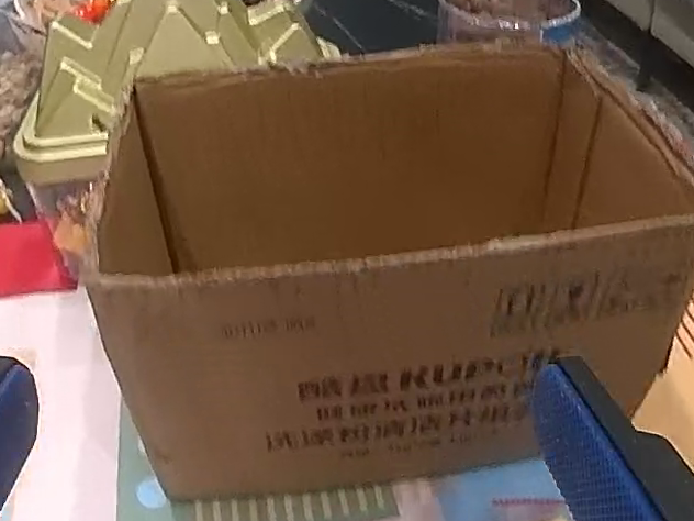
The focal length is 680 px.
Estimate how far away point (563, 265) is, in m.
0.212
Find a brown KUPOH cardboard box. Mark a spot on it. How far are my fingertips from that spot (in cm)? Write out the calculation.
Where the fingertips would meet: at (282, 355), depth ≈ 13.1 cm
Brown KUPOH cardboard box: at (337, 273), depth ≈ 20.7 cm
Ahead = object depth - fingertip depth = 20.7 - 13.1 = 7.6 cm
Right of the fingertips ≈ 1.7 cm
Down from the fingertips ≈ -0.6 cm
Distance = √(ahead² + right² + down²) = √(7.6² + 1.7² + (-0.6)²) = 7.8 cm
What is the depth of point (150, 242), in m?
0.330
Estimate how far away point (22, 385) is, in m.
0.106
